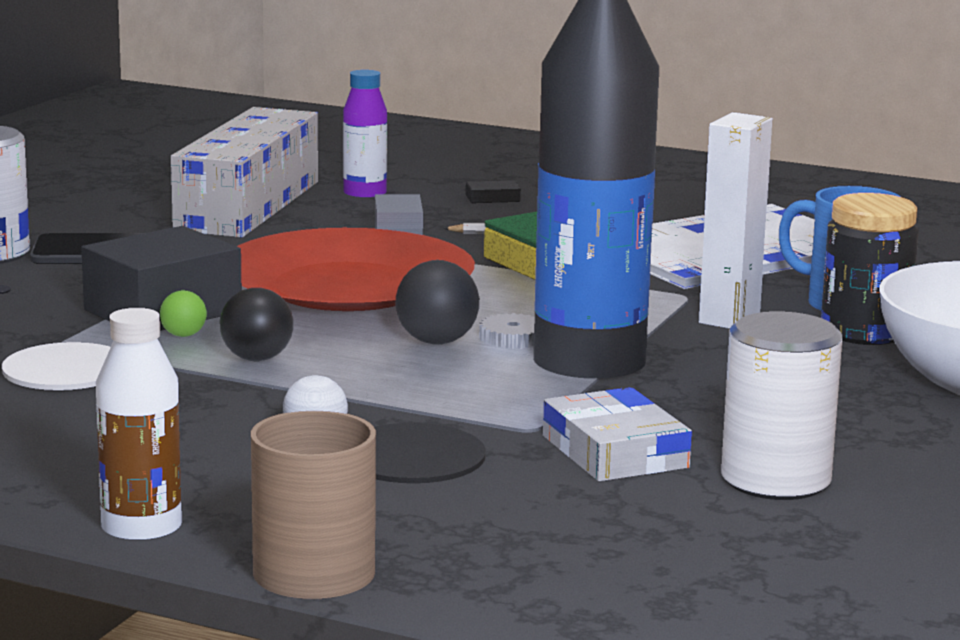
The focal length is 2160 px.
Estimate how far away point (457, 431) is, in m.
1.53
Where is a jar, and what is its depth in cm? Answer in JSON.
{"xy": [864, 261], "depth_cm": 170.8}
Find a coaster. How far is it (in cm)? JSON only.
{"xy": [56, 366], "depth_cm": 163.2}
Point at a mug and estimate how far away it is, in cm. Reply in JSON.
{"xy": [313, 503], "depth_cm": 125.9}
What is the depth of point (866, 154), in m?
4.37
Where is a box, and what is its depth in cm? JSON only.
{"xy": [616, 434], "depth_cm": 146.1}
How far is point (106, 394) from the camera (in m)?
1.33
